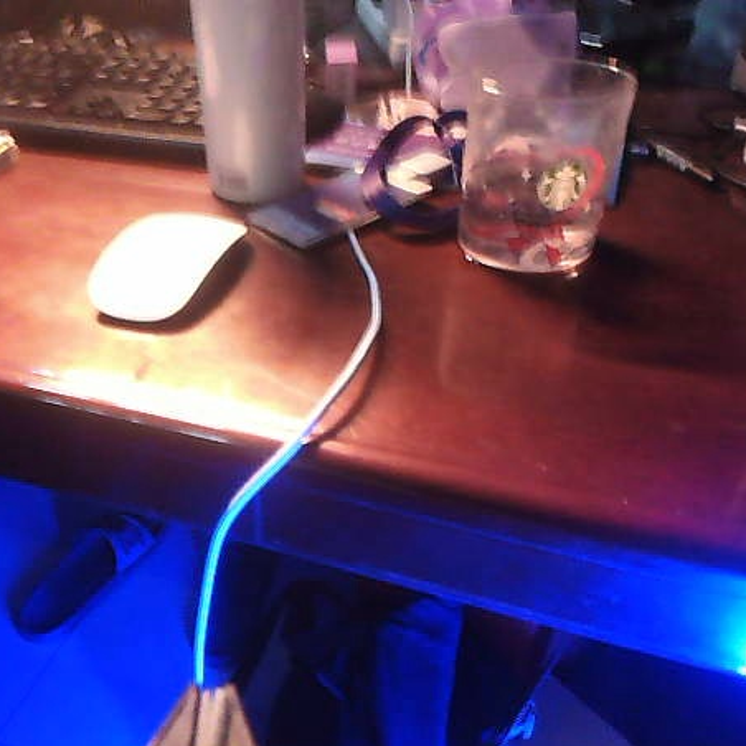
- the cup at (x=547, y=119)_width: 3 in
